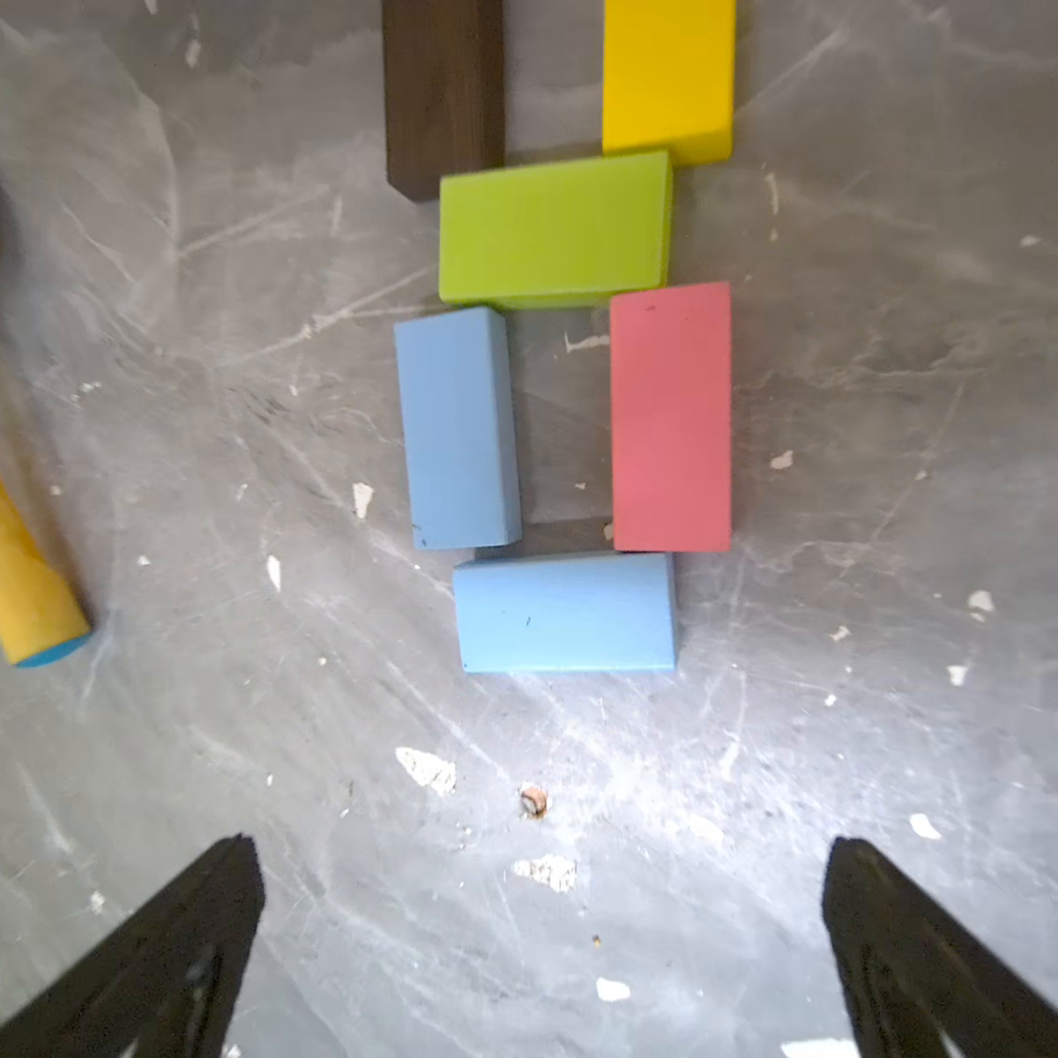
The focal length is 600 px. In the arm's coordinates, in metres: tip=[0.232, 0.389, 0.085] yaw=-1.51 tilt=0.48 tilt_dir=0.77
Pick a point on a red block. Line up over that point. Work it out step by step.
Red block: pixel (672, 336)
Spot straight below the gripper: (621, 694)
Offset right in the image ~ 0.012 m
Offset up in the image ~ 0.089 m
Image right, in the arm's axes = (cos(yaw), sin(yaw)) = (cos(-1.51), sin(-1.51)) = (0.061, -0.998)
Image up, in the arm's axes = (-sin(yaw), cos(yaw)) = (0.998, 0.061)
Move = offset right * image right + offset up * image up = 0.012 * (0.061, -0.998) + 0.089 * (0.998, 0.061) = (0.090, -0.007) m
Goal = tip + move = (0.232, 0.389) + (0.090, -0.007) = (0.322, 0.382) m
Length of the move = sqrt(0.090**2 + (-0.007)**2) = 0.090 m
Lined up before moving (within 0.02 m)? 0.090 >= 0.02, so no
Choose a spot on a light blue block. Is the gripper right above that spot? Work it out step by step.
Light blue block: pixel (560, 611)
Spot straight below the gripper: (621, 694)
Offset right in the image ~ -0.015 m
Offset up in the image ~ 0.025 m
Image right, in the arm's axes = (cos(yaw), sin(yaw)) = (cos(-1.51), sin(-1.51)) = (0.061, -0.998)
Image up, in the arm's axes = (-sin(yaw), cos(yaw)) = (0.998, 0.061)
Move = offset right * image right + offset up * image up = -0.015 * (0.061, -0.998) + 0.025 * (0.998, 0.061) = (0.024, 0.016) m
Goal = tip + move = (0.232, 0.389) + (0.024, 0.016) = (0.256, 0.405) m
Length of the move = sqrt(0.024**2 + 0.016**2) = 0.029 m
Lined up (within 0.02 m)? 0.029 >= 0.02, so no
